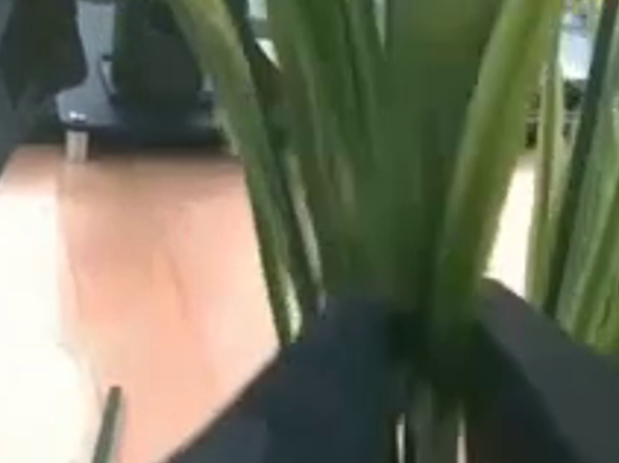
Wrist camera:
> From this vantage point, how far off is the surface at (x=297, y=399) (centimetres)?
7 cm.
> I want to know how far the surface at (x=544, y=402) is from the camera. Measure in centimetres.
7 cm.
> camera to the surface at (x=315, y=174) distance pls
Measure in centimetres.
10 cm.
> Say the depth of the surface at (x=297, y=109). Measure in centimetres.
10 cm.
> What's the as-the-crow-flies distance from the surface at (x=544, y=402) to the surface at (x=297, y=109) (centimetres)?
4 cm.
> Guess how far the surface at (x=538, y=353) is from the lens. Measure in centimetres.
8 cm.
